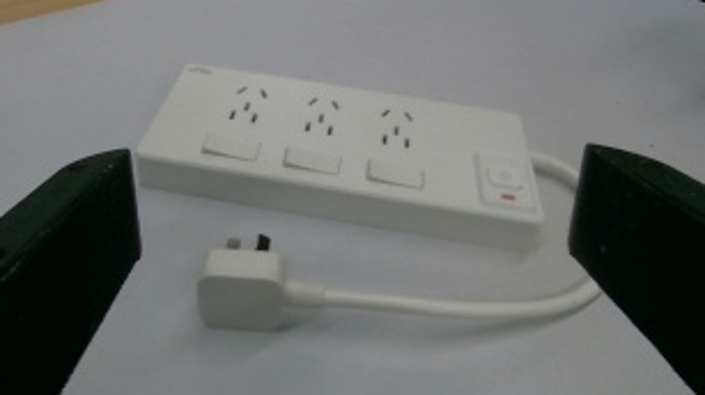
Q1. Does the plug at (242, 281) fit in 4.6 centimeters of space side to side?
A) Yes B) No
A1. A)

Q2. How big is the white power strip along its longest side?
A) 12.2 centimeters B) 20.7 centimeters C) 35.0 centimeters
A2. B)

Q3. Which has the lower depth value, the white power strip or the plug at (242, 281)?
A) the white power strip B) the plug
A3. B)

